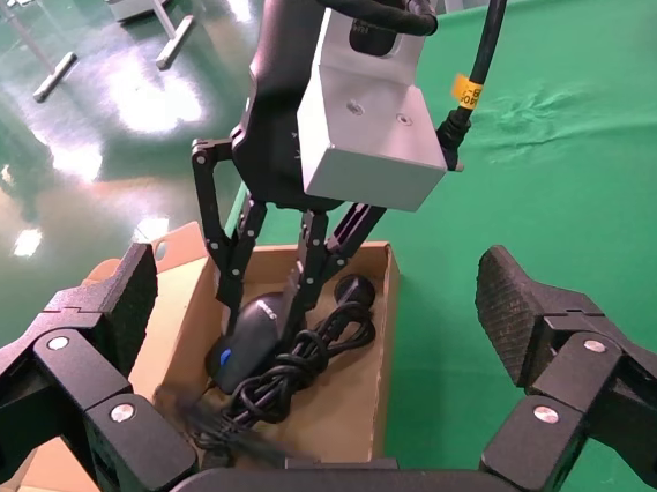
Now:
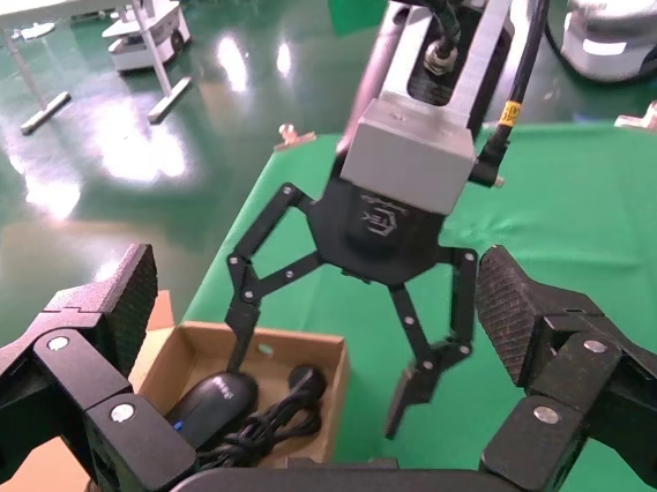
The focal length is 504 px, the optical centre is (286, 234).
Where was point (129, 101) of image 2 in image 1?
[135, 50]
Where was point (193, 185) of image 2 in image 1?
[212, 126]
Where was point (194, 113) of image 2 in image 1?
[202, 52]
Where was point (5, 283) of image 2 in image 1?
[48, 250]
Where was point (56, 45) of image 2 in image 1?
[52, 5]
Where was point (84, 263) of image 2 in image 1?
[118, 218]
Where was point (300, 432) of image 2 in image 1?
[354, 344]
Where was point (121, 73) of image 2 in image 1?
[122, 22]
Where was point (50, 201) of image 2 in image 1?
[75, 164]
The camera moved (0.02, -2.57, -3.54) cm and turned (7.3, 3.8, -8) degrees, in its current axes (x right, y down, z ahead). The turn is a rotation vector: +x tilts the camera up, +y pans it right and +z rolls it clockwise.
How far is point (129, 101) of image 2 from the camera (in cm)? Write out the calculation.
Match in image 1: (135, 50)
Lens distortion: small
Corrected for the turn = (135, 50) rotated by (-7.3, -3.8, 8) degrees = (127, 96)
Disparity in y = 96 − 101 = -5 px, too small to triangulate
Depth ≈ 313.6 cm
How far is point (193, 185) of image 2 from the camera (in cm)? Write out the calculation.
Match in image 1: (212, 126)
Lens distortion: small
Corrected for the turn = (212, 126) rotated by (-7.3, -3.8, 8) degrees = (191, 179)
Disparity in y = 179 − 185 = -6 px, too small to triangulate
Depth ≈ 223.3 cm
